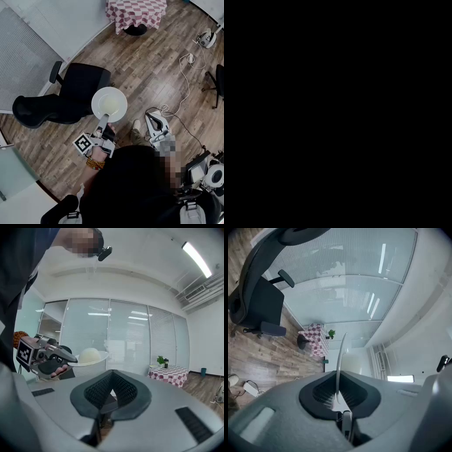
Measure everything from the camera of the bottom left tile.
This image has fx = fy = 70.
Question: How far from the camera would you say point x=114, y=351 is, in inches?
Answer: I'd say 55 inches.

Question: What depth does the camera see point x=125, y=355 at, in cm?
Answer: Maybe 140 centimeters.

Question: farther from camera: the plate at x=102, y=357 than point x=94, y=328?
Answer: No

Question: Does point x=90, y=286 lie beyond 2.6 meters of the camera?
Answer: No

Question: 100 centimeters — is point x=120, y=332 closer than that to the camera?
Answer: No

